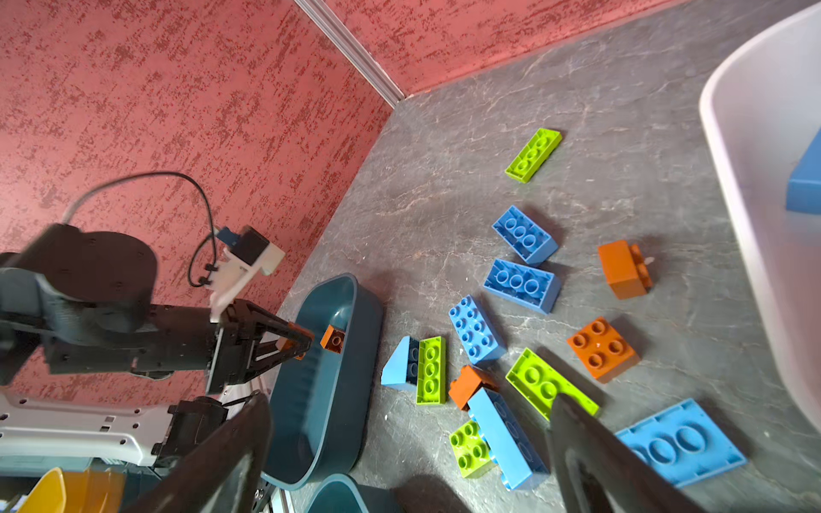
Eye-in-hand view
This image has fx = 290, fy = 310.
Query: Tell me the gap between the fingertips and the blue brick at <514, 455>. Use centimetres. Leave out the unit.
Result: 16.4
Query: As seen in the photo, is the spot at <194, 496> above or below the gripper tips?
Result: below
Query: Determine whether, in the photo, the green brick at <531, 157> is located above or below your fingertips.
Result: above
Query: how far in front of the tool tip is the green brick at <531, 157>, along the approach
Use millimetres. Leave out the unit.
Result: 291
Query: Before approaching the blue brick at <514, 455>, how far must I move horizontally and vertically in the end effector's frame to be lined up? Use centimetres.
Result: right 8.0, down 12.9
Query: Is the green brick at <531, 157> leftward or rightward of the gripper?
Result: right
